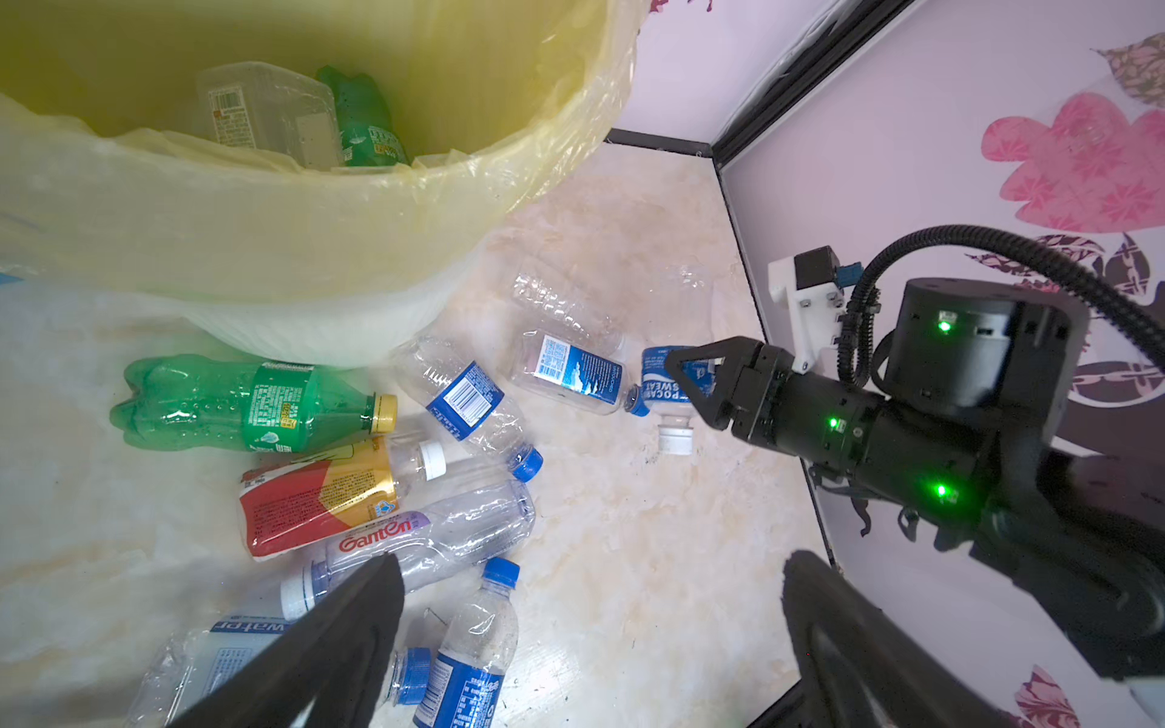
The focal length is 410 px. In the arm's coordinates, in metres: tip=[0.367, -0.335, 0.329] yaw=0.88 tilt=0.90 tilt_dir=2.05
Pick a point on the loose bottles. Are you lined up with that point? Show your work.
Loose bottles: pixel (442, 523)
Where the gripper would land if lowered vertically: (434, 527)
Gap right in the picture ≈ 0.005 m
Gap up in the picture ≈ 0.003 m
Picture right, in the arm's axes = (cos(yaw), sin(yaw)) = (cos(0.88), sin(0.88)) = (0.637, 0.771)
Picture up, in the arm's axes = (-sin(yaw), cos(yaw)) = (-0.771, 0.637)
Move = gap right × picture right + gap up × picture up = 0.005 × (0.637, 0.771) + 0.003 × (-0.771, 0.637) = (0.001, 0.006) m
Goal = tip + move = (0.367, -0.335) + (0.001, 0.006) = (0.368, -0.329) m
Length of the move = √(0.001² + 0.006²) = 0.006 m
Lined up (within 0.02 m)? 0.006 < 0.02, so yes
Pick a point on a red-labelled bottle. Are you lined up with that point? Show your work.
Red-labelled bottle: pixel (302, 504)
Where the gripper would land if lowered vertically: (434, 527)
Gap right in the picture ≈ -0.089 m
Gap up in the picture ≈ 0.016 m
Picture right, in the arm's axes = (cos(yaw), sin(yaw)) = (cos(0.88), sin(0.88)) = (0.637, 0.771)
Picture up, in the arm's axes = (-sin(yaw), cos(yaw)) = (-0.771, 0.637)
Move = gap right × picture right + gap up × picture up = -0.089 × (0.637, 0.771) + 0.016 × (-0.771, 0.637) = (-0.069, -0.058) m
Goal = tip + move = (0.367, -0.335) + (-0.069, -0.058) = (0.298, -0.393) m
Length of the move = √((-0.069)² + (-0.058)²) = 0.090 m
Lined up (within 0.02 m)? 0.090 ≥ 0.02, so no
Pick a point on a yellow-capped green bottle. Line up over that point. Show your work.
Yellow-capped green bottle: pixel (208, 404)
Where the gripper would land if lowered vertically: (434, 527)
Gap right in the picture ≈ -0.152 m
Gap up in the picture ≈ 0.076 m
Picture right, in the arm's axes = (cos(yaw), sin(yaw)) = (cos(0.88), sin(0.88)) = (0.637, 0.771)
Picture up, in the arm's axes = (-sin(yaw), cos(yaw)) = (-0.771, 0.637)
Move = gap right × picture right + gap up × picture up = -0.152 × (0.637, 0.771) + 0.076 × (-0.771, 0.637) = (-0.155, -0.069) m
Goal = tip + move = (0.367, -0.335) + (-0.155, -0.069) = (0.212, -0.404) m
Length of the move = √((-0.155)² + (-0.069)²) = 0.170 m
Lined up before the move (within 0.02 m)? 0.170 ≥ 0.02, so no
